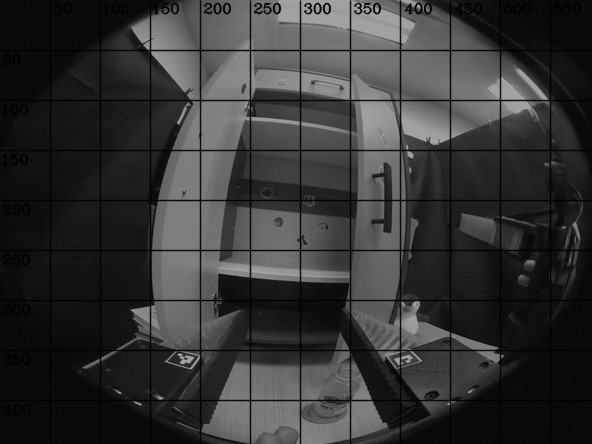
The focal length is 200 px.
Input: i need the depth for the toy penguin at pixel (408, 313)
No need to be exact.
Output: About 0.55 meters.
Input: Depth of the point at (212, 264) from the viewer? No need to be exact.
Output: About 0.37 meters.
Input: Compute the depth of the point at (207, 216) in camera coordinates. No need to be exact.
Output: About 0.33 meters.
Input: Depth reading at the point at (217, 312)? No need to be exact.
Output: About 0.39 meters.
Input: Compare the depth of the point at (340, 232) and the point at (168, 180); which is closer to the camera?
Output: The point at (168, 180).
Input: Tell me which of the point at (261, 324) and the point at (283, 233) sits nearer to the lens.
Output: The point at (261, 324).
